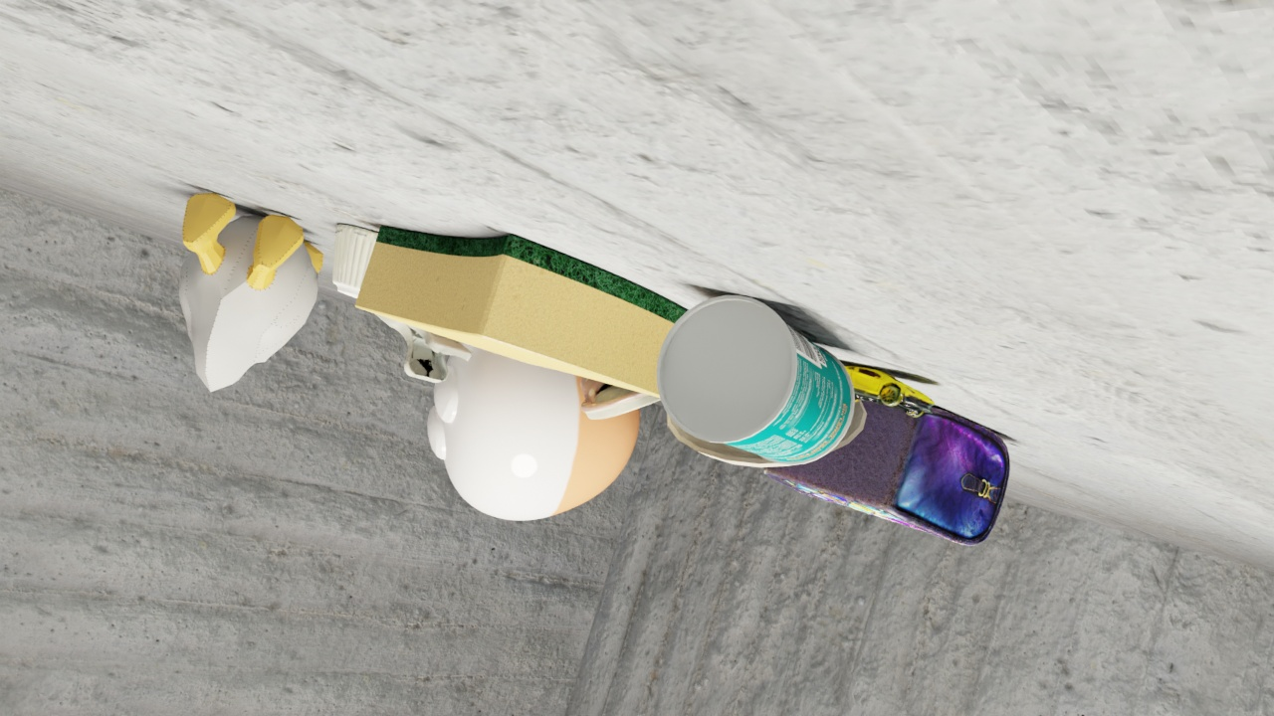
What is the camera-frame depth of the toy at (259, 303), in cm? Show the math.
Edge pixels: (215, 193), (215, 391)
Physical span parallel to the image plane ≈ 22.6 cm
Span in pixels = 391 − 193 = 198 px
Focal length ≈ 910 px
Depth = focal length × physical span / span in pixels = 910 × 22.6 / 198 = 103.9 cm
